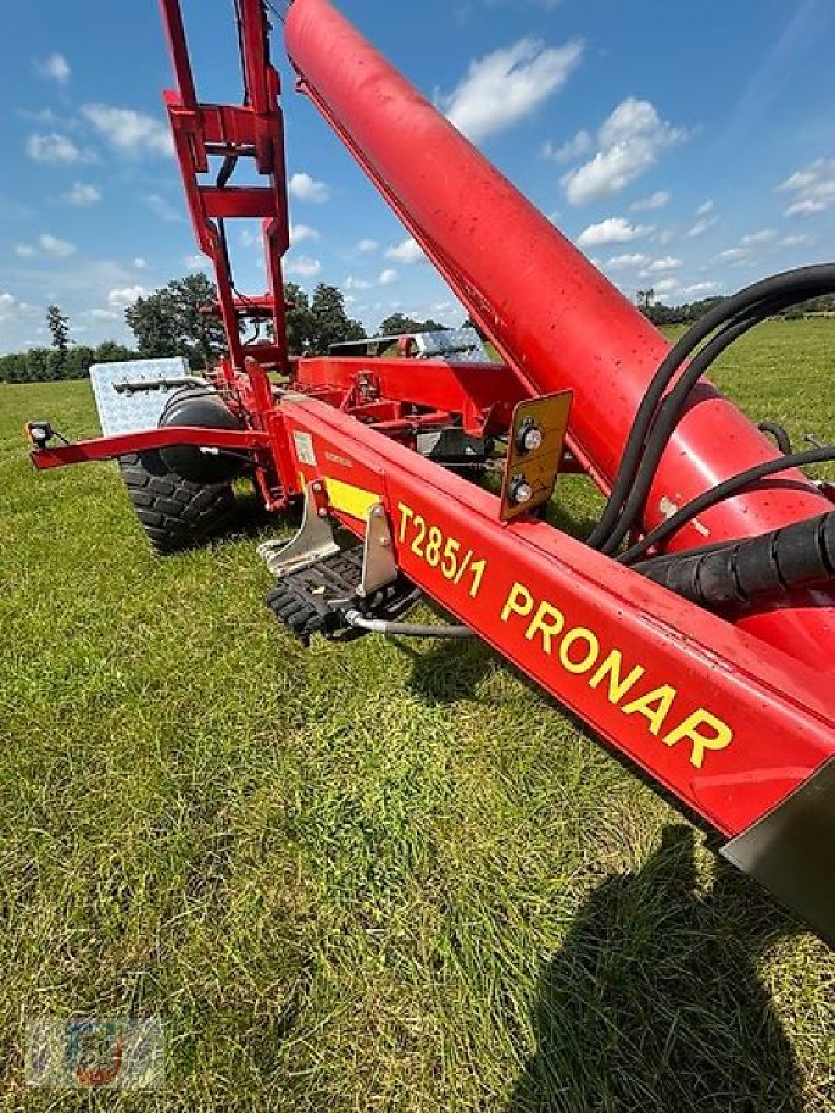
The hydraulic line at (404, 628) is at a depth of 6.0 feet.
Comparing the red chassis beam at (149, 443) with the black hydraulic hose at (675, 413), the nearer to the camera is the black hydraulic hose.
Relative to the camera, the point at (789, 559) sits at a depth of 4.2 feet.
